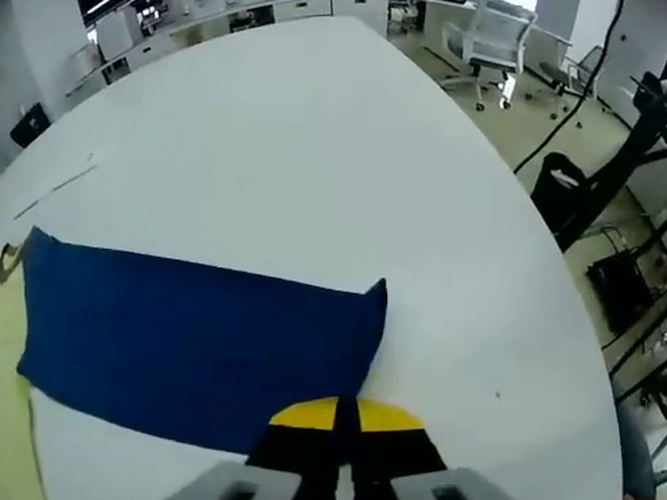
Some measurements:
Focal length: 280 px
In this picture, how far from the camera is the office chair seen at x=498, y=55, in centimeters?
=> Roughly 132.0 centimeters.
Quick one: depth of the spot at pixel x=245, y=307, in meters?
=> About 0.144 meters from the camera.
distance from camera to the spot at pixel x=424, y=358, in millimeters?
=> About 126 millimeters.
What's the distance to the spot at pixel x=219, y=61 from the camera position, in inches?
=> 16.9 inches.
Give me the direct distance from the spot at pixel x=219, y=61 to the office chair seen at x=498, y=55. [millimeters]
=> Close to 1837 millimeters.
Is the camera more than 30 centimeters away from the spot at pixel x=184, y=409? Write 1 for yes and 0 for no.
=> 0
